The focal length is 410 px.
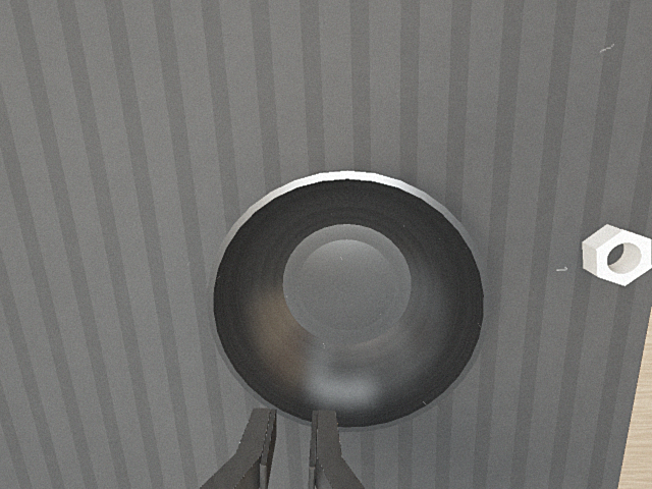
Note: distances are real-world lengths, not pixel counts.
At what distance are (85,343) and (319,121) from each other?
0.195 meters

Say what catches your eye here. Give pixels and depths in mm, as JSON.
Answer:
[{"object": "nut", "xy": [629, 260], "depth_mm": 212}, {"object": "bowl", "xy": [348, 301], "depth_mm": 230}]

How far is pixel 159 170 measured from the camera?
0.720ft

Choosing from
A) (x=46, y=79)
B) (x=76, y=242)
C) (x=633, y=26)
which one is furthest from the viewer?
(x=76, y=242)

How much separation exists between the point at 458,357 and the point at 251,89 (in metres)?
0.170

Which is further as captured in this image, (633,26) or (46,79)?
(46,79)

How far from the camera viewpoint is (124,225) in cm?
22.9

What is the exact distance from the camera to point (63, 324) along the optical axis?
24.8 cm

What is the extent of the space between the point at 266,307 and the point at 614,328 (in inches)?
7.71

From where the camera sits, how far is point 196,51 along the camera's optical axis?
0.202m

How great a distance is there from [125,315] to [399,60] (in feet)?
0.685

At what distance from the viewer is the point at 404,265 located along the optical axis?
222 millimetres

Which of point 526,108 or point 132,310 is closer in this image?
point 526,108

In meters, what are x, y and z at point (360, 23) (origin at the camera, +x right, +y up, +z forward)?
(0.016, 0.105, 0.195)

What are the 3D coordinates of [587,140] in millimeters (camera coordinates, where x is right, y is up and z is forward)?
(130, 52, 204)

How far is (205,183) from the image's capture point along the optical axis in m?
0.220

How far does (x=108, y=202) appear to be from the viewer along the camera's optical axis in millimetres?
226

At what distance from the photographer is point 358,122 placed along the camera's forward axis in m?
0.207
